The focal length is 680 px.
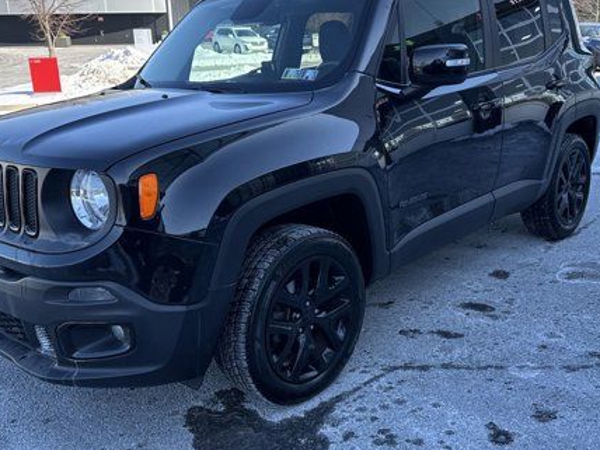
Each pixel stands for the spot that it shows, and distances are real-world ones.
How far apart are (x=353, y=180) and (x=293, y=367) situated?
87 centimetres

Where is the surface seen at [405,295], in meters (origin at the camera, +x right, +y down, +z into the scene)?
(0.67, 0.44, 4.24)

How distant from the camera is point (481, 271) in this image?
4.62 metres

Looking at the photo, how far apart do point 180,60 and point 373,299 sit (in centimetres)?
185

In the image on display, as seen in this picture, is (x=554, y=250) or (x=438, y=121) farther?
(x=554, y=250)

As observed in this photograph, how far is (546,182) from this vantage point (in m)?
4.70

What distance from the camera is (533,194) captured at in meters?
4.59

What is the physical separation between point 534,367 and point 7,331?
2421mm

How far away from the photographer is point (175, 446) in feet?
9.13

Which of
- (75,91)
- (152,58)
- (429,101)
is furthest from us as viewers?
(75,91)

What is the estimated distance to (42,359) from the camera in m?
2.62

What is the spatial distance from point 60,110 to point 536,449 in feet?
8.50

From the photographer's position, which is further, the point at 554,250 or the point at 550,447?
the point at 554,250

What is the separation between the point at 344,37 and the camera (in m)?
3.31

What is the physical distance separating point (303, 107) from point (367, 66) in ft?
1.55

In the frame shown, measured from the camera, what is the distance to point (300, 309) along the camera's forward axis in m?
2.93

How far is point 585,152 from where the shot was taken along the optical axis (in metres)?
5.25

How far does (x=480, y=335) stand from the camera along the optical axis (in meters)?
3.65

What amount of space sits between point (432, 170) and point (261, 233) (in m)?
1.14

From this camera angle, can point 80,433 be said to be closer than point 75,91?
Yes

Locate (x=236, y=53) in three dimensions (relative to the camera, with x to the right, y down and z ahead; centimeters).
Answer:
(-35, -94, 375)

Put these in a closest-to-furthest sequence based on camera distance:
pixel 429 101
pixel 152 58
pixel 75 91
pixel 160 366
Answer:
pixel 160 366 < pixel 429 101 < pixel 152 58 < pixel 75 91

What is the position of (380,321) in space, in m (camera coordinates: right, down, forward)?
(0.46, 0.56, 3.87)
